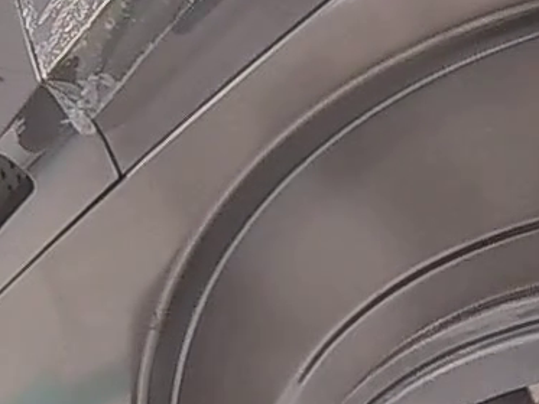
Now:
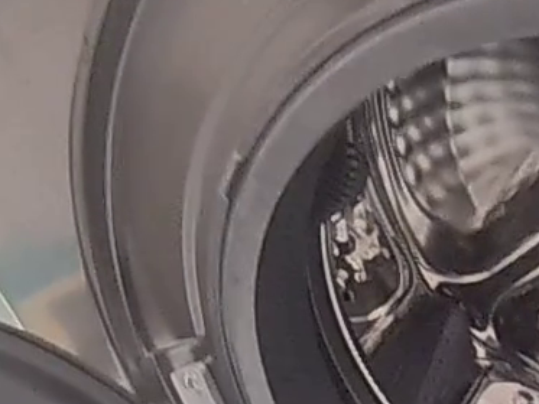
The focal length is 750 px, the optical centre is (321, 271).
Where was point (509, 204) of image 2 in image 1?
out of view
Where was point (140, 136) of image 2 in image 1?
out of view
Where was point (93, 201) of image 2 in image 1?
out of view
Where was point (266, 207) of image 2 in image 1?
out of view
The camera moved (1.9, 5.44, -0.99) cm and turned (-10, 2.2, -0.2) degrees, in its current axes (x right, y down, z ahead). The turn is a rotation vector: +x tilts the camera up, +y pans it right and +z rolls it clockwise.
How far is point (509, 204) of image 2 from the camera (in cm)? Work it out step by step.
In image 1: out of view, so can't triangulate
Estimated depth ≈ 55.0 cm
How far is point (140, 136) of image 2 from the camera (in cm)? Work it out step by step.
In image 1: out of view, so can't triangulate
Estimated depth ≈ 28.5 cm
